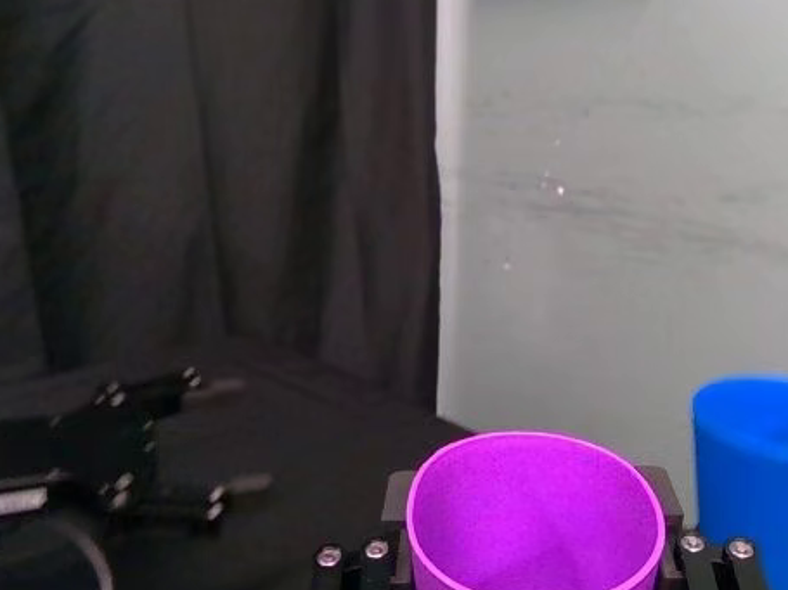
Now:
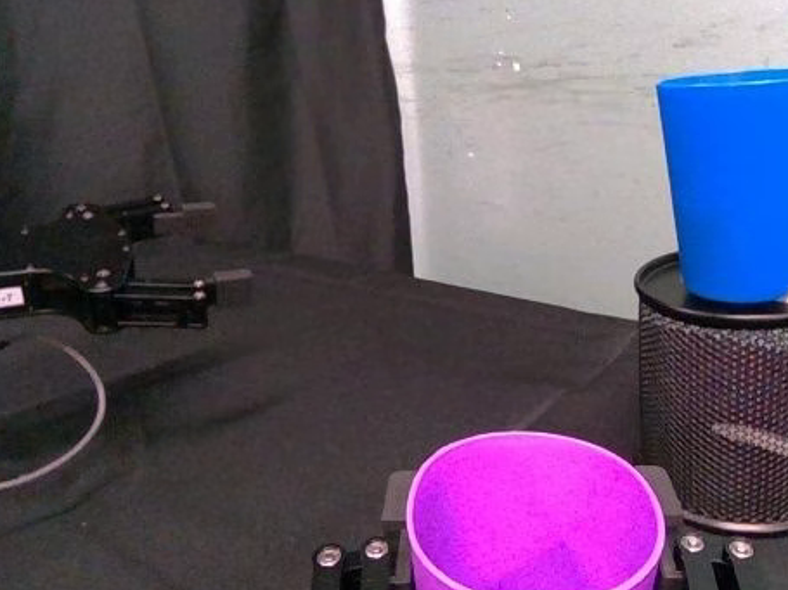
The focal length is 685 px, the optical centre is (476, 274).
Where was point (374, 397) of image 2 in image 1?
out of view
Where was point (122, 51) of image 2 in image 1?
[178, 148]
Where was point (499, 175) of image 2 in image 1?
[533, 290]
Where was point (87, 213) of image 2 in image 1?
[118, 395]
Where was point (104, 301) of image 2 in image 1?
[121, 516]
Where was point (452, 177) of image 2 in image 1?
[486, 283]
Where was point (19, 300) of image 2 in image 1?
[40, 501]
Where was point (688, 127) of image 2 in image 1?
[721, 475]
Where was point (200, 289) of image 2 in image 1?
[215, 504]
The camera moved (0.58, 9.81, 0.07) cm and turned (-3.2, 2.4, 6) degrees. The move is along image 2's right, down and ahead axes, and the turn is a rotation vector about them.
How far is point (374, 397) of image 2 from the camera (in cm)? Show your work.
In image 1: out of view, so can't triangulate
Depth ≈ 41.8 cm
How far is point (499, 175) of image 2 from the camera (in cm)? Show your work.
In image 1: (533, 290)
Lens distortion: small
With the camera's turn undone = (533, 290) rotated by (3.2, -2.4, -6) degrees = (504, 247)
Parallax in y = 247 - 175 = 72 px
Pixels from centre = 247 - 274 = -27 px
Depth = (focal length · move down - pixels from centre · move ahead) / parallax = (685 · 9.81 - (-27) · 0.07) / 72 = (6719.85 - (-1.89)) / 72 = 6721.74 / 72 = 93.4 cm
